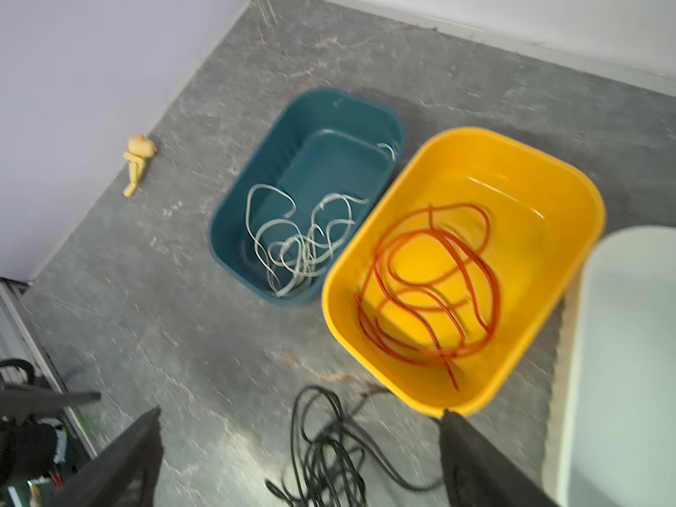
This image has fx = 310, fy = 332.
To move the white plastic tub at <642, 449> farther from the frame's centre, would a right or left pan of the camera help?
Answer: Left
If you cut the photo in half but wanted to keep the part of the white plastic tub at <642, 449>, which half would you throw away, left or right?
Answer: Left
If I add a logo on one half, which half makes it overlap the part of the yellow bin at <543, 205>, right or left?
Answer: Right
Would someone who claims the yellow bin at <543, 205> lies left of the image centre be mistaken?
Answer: Yes
